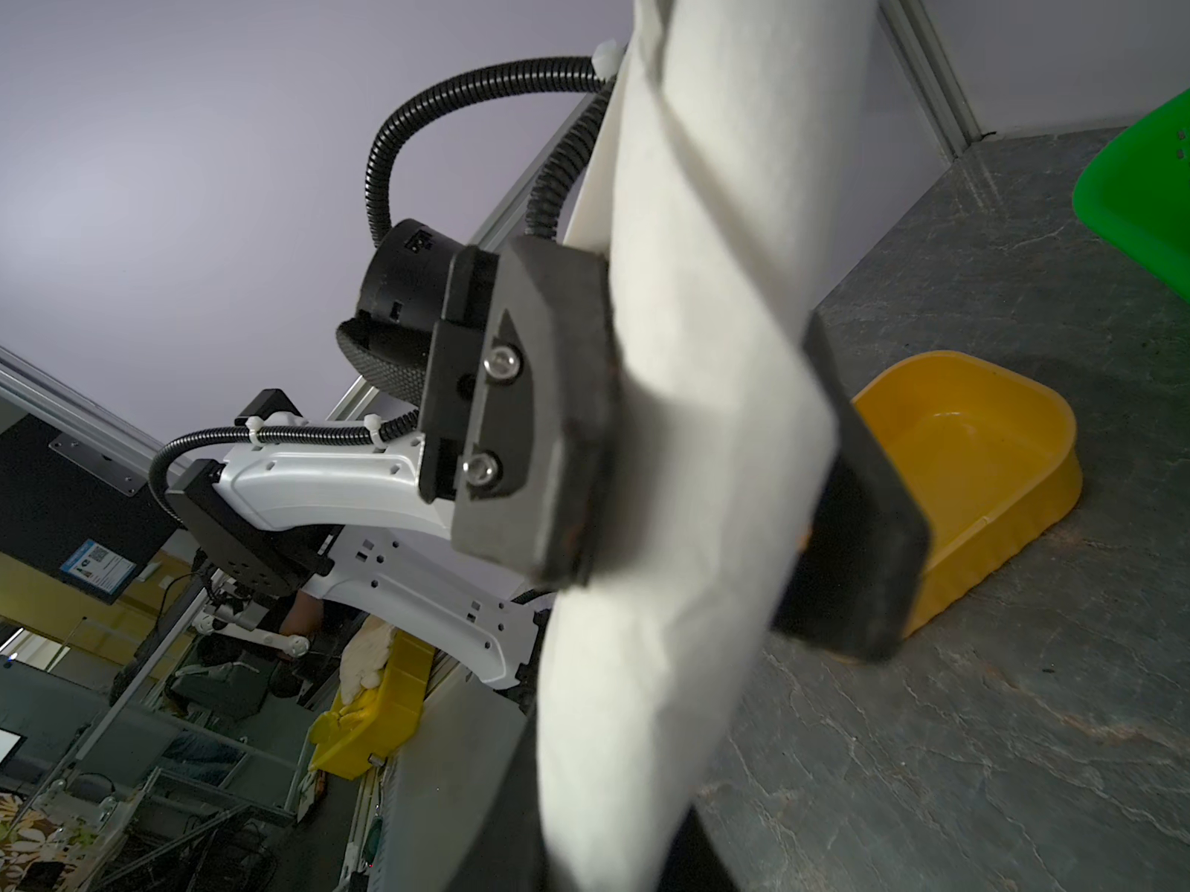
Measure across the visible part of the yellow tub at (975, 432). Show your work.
True size ≈ 16.2 cm
Opposite edges: (950, 352), (999, 566)
Size in pixels = sqrt((999 - 950)^2 + (566 - 352)^2) = 220 px
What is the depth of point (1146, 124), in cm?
36.1
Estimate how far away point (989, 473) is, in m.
0.395
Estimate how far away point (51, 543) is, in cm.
65.7
